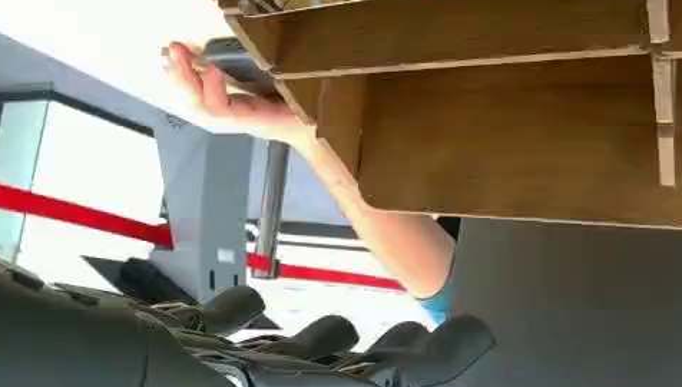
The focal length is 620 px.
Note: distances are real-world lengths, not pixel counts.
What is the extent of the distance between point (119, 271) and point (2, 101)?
2.53 meters

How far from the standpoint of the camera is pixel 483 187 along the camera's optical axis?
0.20 meters

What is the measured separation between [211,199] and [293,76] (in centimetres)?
137.0

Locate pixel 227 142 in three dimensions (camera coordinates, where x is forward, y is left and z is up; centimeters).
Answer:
(158.3, 29.0, 13.1)

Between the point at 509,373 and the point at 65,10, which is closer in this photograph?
the point at 509,373

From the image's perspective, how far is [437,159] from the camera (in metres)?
0.21

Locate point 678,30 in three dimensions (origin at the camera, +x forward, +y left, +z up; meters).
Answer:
(0.130, -0.072, 0.035)

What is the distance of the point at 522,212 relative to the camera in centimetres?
18.7

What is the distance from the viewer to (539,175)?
0.617ft

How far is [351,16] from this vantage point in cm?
17.3

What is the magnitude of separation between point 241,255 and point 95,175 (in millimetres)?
2246

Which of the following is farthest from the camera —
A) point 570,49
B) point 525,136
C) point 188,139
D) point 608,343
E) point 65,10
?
point 188,139

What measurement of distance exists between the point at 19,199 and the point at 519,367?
1.22m

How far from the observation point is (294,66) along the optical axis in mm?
177

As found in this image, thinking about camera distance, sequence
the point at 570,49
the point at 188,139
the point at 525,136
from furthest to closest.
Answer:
the point at 188,139 > the point at 525,136 > the point at 570,49

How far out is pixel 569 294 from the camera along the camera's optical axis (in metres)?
0.25

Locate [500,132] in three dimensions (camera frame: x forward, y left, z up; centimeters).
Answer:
(19.9, -5.1, 2.0)

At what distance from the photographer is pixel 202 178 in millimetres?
1502

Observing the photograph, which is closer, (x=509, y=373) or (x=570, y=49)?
(x=570, y=49)

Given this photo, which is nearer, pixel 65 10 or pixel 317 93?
pixel 317 93

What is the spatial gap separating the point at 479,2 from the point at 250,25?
62mm

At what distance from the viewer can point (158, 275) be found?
1476 mm
